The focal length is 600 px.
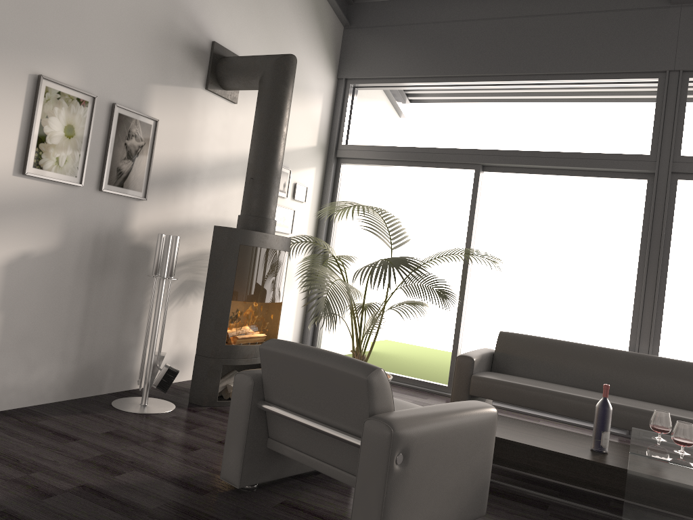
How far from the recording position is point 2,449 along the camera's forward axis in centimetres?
285

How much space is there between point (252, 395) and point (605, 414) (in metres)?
1.97

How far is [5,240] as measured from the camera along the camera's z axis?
334cm

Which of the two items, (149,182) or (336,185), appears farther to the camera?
(336,185)

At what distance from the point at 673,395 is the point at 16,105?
4.74 meters

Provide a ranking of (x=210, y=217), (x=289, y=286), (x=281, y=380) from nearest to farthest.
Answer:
(x=281, y=380) < (x=210, y=217) < (x=289, y=286)

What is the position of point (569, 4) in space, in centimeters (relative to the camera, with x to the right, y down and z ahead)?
(203, -212, 546)

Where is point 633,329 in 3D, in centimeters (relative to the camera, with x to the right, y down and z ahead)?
(245, 79, 511)

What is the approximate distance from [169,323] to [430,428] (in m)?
2.78

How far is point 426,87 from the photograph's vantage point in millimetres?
6195

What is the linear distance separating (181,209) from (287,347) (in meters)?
2.29

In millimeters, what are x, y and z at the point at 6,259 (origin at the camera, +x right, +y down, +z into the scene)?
(-1902, 128, 3355)

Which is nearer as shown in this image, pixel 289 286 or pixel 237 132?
pixel 237 132

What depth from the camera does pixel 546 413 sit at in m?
5.34

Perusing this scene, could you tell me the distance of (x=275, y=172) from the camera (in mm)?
4470

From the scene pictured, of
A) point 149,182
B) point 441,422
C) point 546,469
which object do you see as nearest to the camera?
point 441,422

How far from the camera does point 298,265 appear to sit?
6.15 meters

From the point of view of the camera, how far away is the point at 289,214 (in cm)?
589

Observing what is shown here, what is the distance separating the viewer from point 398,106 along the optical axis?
785cm

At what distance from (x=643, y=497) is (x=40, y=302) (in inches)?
136

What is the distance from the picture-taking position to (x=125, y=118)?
3.98 m

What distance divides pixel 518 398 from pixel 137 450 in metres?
2.56

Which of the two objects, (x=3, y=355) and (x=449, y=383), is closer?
(x=3, y=355)
